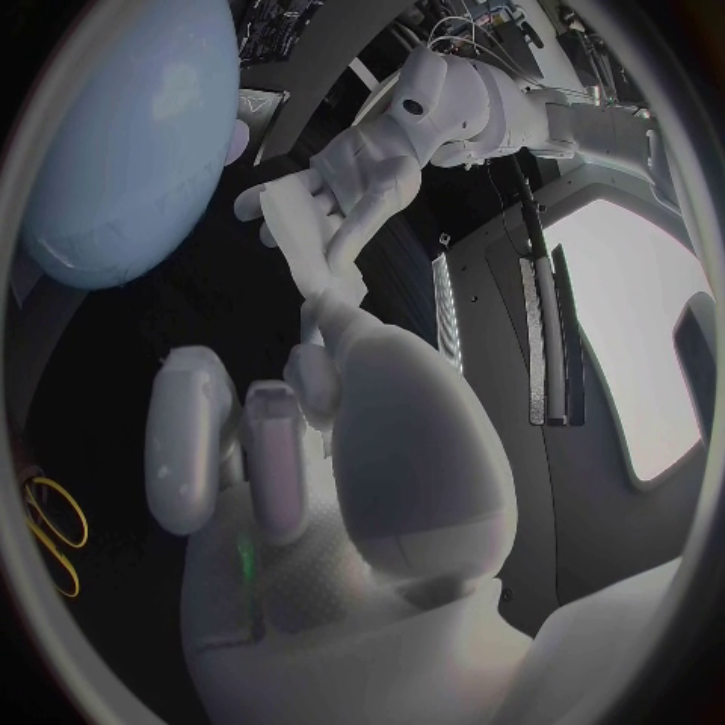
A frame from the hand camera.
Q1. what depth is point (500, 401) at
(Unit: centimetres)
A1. 125.6

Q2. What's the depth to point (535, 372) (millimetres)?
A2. 369

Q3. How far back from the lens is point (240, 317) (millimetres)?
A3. 618

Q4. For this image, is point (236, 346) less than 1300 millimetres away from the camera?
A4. yep

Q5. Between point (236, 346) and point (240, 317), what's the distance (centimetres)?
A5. 8.5

